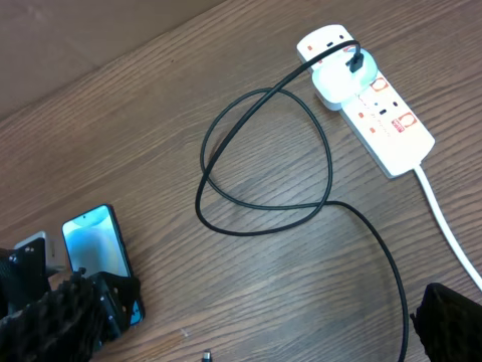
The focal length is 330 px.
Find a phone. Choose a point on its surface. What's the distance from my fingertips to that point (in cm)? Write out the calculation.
Where the fingertips would meet: pixel (263, 299), depth ≈ 9.5 cm
Phone: pixel (91, 234), depth ≈ 40.9 cm
Ahead = object depth - fingertip depth = 40.9 - 9.5 = 31.4 cm
Right of the fingertips ≈ -21.7 cm
Down from the fingertips ≈ 3.5 cm
Total distance = sqrt(ahead^2 + right^2 + down^2) = sqrt(31.4^2 + (-21.7)^2 + 3.5^2) = 38.3 cm
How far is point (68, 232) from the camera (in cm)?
41.3
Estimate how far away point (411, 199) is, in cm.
37.8
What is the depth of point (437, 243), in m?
0.365
